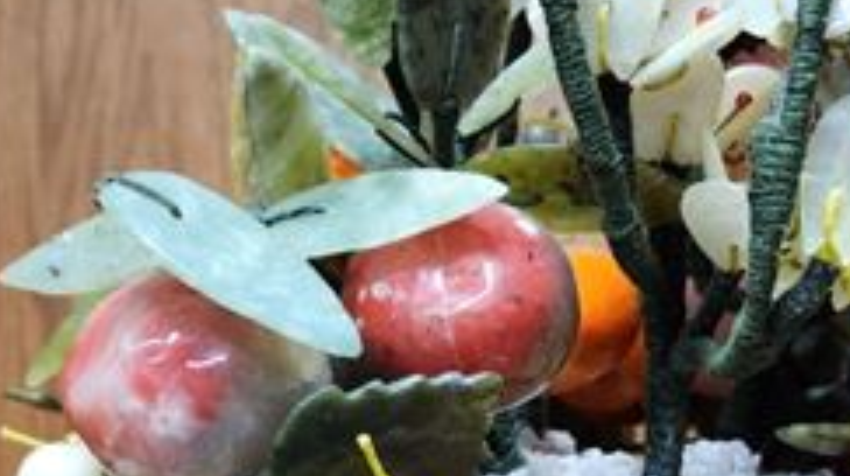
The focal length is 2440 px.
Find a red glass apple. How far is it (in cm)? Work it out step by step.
Pixel: (180, 390)
Edges: (64, 369), (327, 383)
Size in pixels = √((327 - 64)² + (383 - 369)²) = 263 px
Physical size ≈ 4.7 cm
Distance from the camera = focal length · physical size / size in pixels = 2440 · 4.7 / 263 = 43.6 cm
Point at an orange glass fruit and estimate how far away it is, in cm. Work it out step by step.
Pixel: (599, 323)
Edges: (578, 404), (606, 246)
Size in pixels = √((606 - 578)² + (404 - 246)²) = 160 px
Physical size ≈ 3.3 cm
Distance from the camera = focal length · physical size / size in pixels = 2440 · 3.3 / 160 = 50.3 cm
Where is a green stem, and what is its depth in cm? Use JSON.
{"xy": [582, 106], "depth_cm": 45.8}
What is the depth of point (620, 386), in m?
0.53
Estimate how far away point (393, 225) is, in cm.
43.5
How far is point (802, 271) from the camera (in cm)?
47.1
